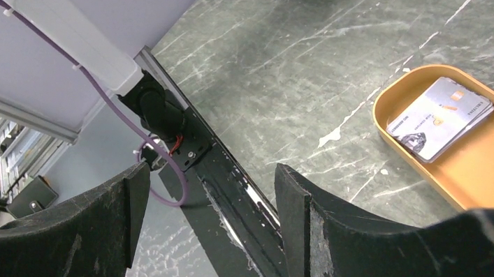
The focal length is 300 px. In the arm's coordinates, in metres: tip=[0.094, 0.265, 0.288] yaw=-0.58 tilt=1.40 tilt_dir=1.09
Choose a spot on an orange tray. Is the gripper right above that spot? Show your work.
Orange tray: at (469, 174)
Where the gripper would land: (344, 245)
Error right in the picture ≈ 0.140 m
Error up in the picture ≈ 0.060 m
Picture right, in the arm's axes = (cos(yaw), sin(yaw)) = (cos(-0.58), sin(-0.58)) = (0.836, -0.548)
Picture up, in the arm's axes = (-sin(yaw), cos(yaw)) = (0.548, 0.836)
Move = error right * picture right + error up * picture up = 0.140 * (0.836, -0.548) + 0.060 * (0.548, 0.836) = (0.150, -0.027) m
Goal = tip + move = (0.094, 0.265) + (0.150, -0.027) = (0.244, 0.238) m
Length of the move = sqrt(0.150^2 + (-0.027)^2) = 0.152 m
Lined up (within 0.02 m)? 0.152 >= 0.02, so no
